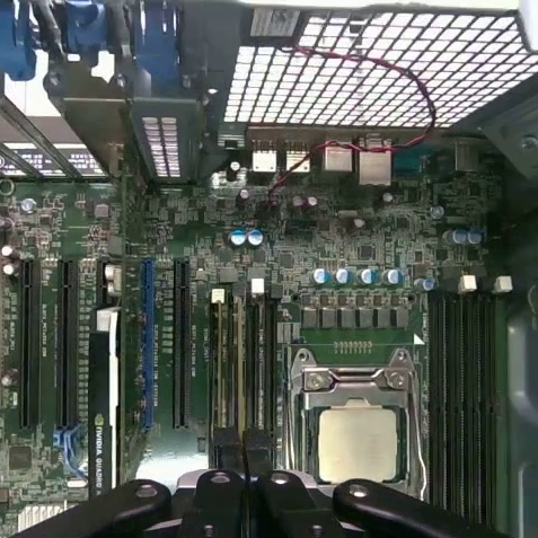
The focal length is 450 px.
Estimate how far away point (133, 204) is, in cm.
18.9
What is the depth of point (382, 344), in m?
0.251
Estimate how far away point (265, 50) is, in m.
0.145
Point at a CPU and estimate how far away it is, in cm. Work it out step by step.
Pixel: (358, 443)
Endpoints: (318, 441), (397, 441)
Span in pixels = 397 - 318 = 79 px
Real span ~ 4.4 cm
Distance = focal length * real span / span in pixels = 450 * 4.4 / 79 = 25.1 cm
